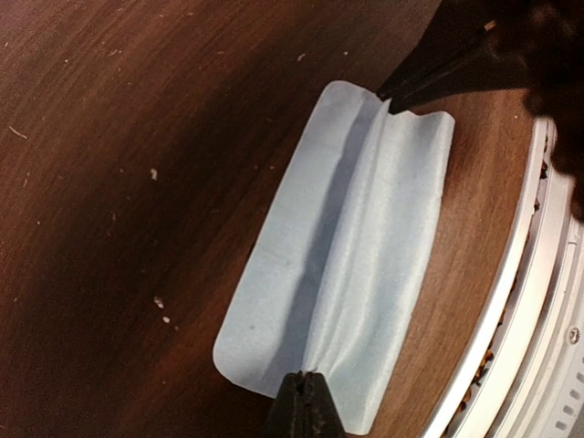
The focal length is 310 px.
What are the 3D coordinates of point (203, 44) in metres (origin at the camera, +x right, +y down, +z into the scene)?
(-0.047, -0.089, 0.125)

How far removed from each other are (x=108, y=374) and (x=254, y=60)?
0.492ft

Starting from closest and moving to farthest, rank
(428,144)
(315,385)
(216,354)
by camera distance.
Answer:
(315,385) < (216,354) < (428,144)

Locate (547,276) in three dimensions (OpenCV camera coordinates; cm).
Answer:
(13.9, 2.7, 13.3)

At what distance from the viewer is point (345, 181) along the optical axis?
12.2 cm

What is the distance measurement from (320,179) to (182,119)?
0.06m

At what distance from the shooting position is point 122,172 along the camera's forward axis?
0.11 meters

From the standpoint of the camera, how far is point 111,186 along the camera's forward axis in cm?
10.9

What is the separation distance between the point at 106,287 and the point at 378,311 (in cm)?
10.7

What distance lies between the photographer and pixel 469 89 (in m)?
0.09

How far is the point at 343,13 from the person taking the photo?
14.0cm

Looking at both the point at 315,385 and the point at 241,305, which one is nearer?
the point at 315,385

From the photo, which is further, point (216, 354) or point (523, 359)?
point (523, 359)

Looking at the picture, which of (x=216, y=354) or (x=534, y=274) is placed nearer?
(x=216, y=354)

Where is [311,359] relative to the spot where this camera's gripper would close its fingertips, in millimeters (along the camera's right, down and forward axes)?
(3, -5, 12)

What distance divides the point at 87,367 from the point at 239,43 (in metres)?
0.16

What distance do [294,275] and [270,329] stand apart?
0.02 metres

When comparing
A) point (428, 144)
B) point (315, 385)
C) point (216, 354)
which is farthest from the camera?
point (428, 144)

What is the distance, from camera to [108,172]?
109mm

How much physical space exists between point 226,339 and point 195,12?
0.16m

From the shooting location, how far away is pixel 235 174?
11.7 centimetres

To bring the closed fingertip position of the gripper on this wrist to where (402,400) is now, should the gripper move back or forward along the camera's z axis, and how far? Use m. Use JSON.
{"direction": "forward", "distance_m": 0.019}

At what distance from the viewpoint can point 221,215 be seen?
11.4 centimetres

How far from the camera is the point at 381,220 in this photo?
119 mm

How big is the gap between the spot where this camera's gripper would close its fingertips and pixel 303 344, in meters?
0.02

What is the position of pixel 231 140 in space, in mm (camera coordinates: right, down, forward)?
(-28, -36, 119)

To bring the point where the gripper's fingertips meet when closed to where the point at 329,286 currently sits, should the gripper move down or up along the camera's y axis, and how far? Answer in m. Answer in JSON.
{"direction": "up", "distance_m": 0.032}
